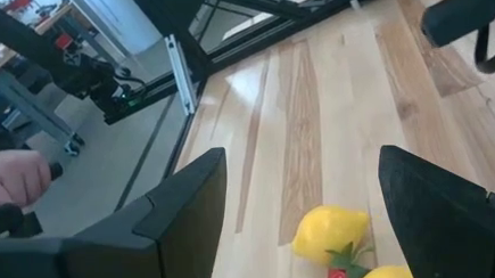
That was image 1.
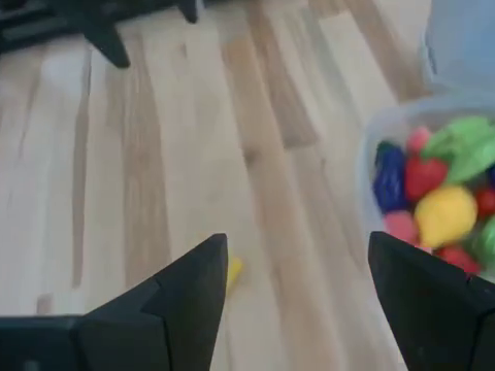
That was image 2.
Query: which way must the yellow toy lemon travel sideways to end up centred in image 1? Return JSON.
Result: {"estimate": "left"}
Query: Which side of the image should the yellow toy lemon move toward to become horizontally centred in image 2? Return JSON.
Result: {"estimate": "left"}
